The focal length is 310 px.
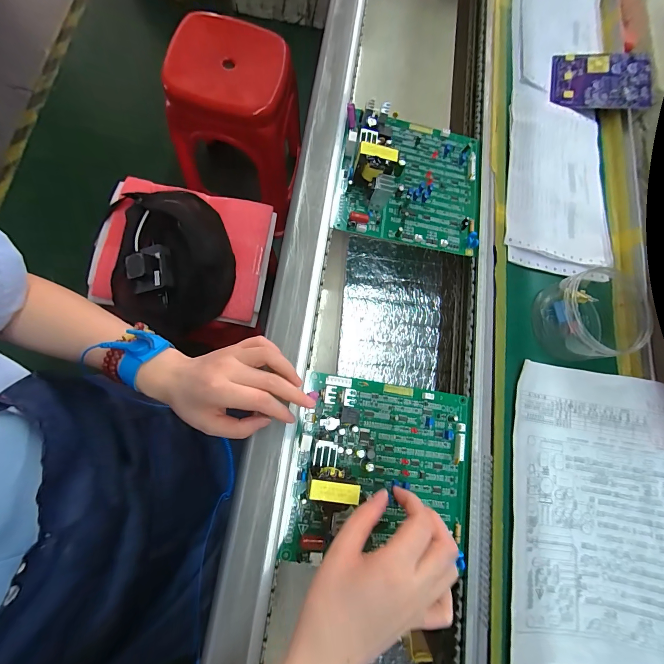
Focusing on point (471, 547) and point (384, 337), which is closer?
point (471, 547)

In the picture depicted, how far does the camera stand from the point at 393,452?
0.320 m

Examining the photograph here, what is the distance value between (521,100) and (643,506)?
517 millimetres

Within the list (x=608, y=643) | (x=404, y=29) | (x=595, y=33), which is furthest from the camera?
(x=404, y=29)

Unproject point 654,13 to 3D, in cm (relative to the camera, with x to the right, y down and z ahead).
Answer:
(49.9, -49.2, 47.4)

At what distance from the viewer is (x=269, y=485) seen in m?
0.293

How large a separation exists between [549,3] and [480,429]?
665 mm

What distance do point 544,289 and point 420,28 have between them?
622 millimetres

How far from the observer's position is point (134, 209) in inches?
22.58

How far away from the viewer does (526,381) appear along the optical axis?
0.339 metres

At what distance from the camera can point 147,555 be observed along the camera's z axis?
32.1 centimetres

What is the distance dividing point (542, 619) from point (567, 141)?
569 millimetres

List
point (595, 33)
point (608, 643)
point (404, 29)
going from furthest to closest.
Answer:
point (404, 29)
point (595, 33)
point (608, 643)

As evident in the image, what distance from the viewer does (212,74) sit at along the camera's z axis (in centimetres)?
74.3

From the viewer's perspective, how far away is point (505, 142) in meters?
0.408

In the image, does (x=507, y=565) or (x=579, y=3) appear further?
(x=579, y=3)

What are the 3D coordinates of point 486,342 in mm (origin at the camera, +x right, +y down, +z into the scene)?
(181, 13, 356)

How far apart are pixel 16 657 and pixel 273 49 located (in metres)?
1.055

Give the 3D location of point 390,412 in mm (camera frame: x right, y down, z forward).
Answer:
(63, 87, 329)

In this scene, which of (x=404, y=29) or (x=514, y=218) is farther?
(x=404, y=29)

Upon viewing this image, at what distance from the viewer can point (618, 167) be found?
43.2 centimetres

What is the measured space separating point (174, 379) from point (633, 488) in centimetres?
47.3

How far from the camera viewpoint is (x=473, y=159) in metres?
0.409
